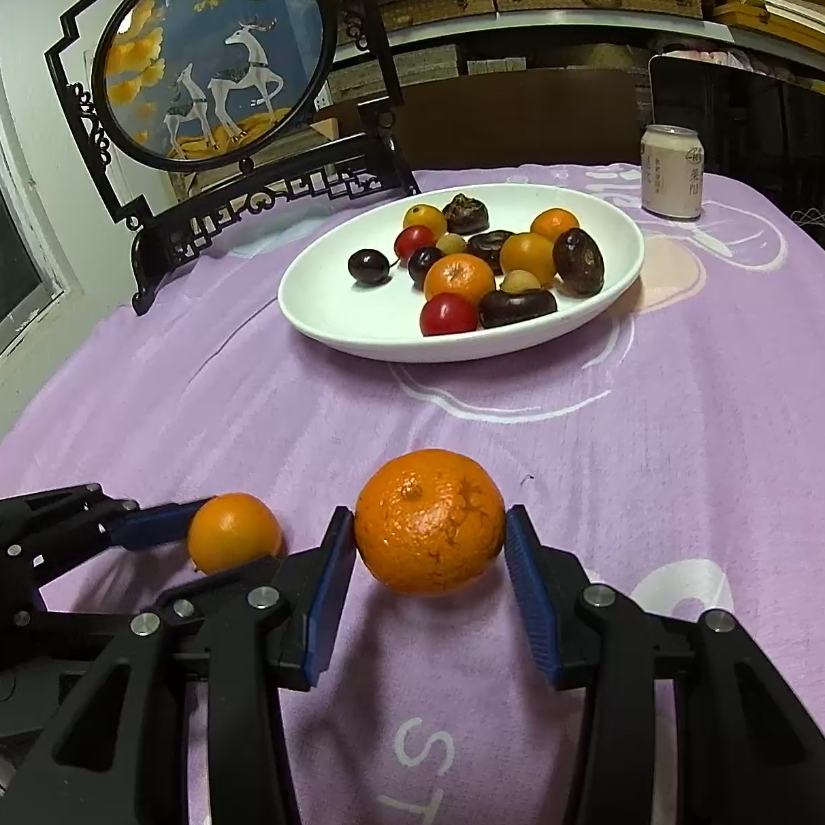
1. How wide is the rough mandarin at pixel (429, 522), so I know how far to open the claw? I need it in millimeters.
roughly 43 mm
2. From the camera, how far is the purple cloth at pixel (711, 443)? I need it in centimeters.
roughly 15.6 cm
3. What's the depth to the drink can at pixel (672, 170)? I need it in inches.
roughly 11.5 in
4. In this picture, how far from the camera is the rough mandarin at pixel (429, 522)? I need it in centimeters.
roughly 10.7 cm
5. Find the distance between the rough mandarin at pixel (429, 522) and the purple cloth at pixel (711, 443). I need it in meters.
roughly 0.135 m
